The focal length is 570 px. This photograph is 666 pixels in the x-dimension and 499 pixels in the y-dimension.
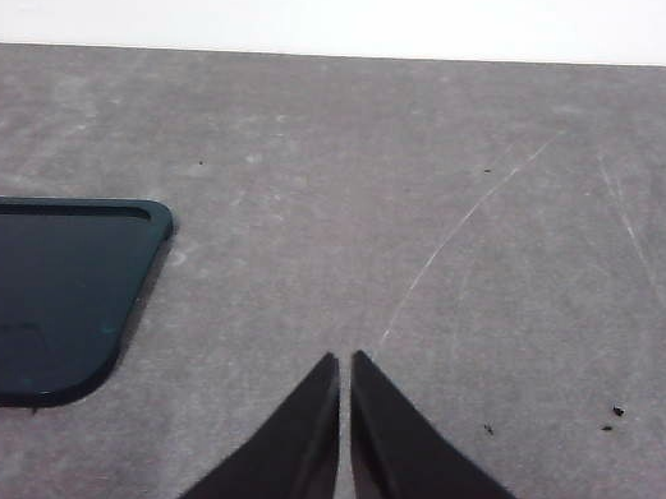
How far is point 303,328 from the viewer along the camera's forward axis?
11.77 inches

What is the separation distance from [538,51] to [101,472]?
0.641m

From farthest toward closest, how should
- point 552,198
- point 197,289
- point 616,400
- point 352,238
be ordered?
point 552,198
point 352,238
point 197,289
point 616,400

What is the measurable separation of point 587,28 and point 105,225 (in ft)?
1.897

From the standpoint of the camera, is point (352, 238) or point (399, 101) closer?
point (352, 238)

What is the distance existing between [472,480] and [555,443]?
19.5cm

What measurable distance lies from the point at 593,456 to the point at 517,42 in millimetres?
547

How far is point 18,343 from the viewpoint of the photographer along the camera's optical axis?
0.912 feet

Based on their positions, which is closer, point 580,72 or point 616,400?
point 616,400

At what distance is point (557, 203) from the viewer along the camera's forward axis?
415 mm

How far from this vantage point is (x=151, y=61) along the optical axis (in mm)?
635

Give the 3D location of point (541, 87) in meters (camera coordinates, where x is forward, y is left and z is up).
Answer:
(0.619, -0.226, 0.176)

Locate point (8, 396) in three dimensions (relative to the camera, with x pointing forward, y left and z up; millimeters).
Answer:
(251, 138, -63)

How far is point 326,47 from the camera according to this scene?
0.668 m

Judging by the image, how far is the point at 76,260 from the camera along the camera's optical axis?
0.333 m

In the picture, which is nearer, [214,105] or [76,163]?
[76,163]

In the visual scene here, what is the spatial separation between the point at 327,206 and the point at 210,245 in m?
0.089

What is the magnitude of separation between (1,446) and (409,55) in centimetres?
58.0

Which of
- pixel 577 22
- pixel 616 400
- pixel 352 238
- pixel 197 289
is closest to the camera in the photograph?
pixel 616 400

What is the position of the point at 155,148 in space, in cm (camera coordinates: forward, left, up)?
(46.2, 14.2, 8.1)

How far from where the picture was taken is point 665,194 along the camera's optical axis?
432 millimetres

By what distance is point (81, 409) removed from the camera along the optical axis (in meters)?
0.253

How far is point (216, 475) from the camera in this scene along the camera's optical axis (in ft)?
0.255
